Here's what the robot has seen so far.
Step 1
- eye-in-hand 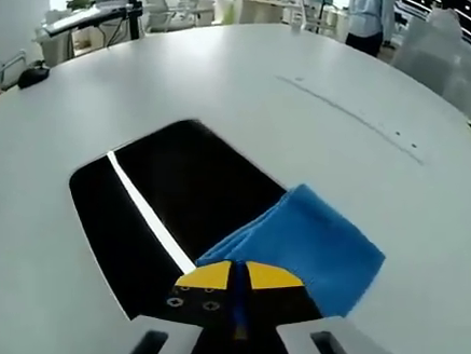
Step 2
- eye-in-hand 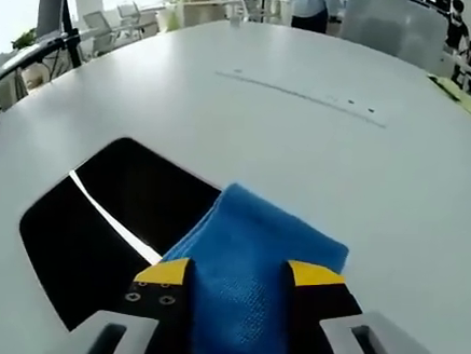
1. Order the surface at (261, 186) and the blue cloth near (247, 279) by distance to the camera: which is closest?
the blue cloth near (247, 279)
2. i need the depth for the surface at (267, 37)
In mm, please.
595 mm
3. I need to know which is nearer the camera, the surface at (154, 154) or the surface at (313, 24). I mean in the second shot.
the surface at (154, 154)
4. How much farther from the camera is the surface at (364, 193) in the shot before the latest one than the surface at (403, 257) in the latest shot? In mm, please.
71 mm
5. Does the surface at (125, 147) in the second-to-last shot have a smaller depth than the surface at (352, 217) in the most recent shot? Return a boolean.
false
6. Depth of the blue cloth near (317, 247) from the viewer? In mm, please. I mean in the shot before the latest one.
134 mm
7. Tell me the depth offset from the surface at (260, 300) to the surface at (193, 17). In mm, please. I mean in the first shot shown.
3090 mm
